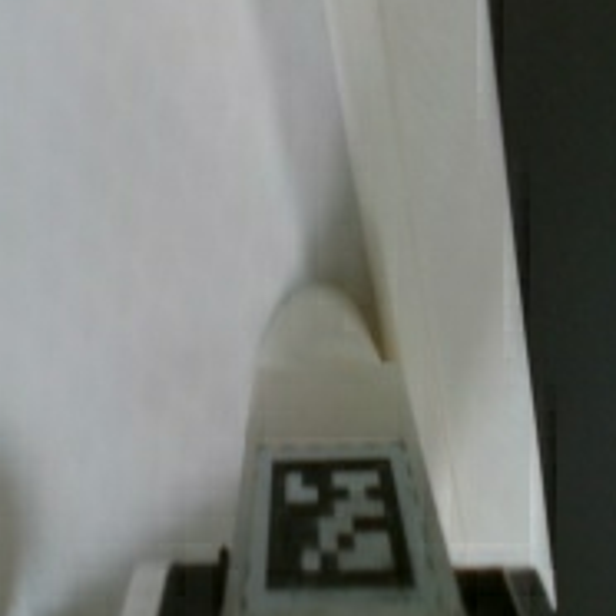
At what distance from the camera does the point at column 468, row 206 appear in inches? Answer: roughly 4 inches
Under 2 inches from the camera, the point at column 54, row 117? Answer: no
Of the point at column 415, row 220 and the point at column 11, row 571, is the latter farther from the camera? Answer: yes
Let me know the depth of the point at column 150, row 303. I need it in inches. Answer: roughly 5 inches
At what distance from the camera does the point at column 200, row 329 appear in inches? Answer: roughly 5 inches
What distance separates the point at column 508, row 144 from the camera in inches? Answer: roughly 5 inches
